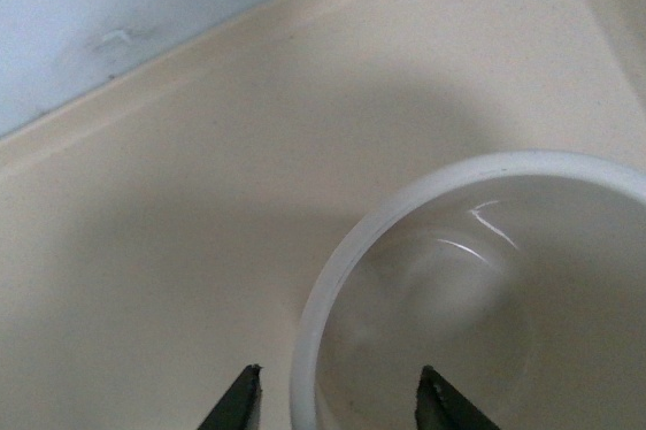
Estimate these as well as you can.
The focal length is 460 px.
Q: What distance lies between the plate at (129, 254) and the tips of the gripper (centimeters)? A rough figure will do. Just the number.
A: 11
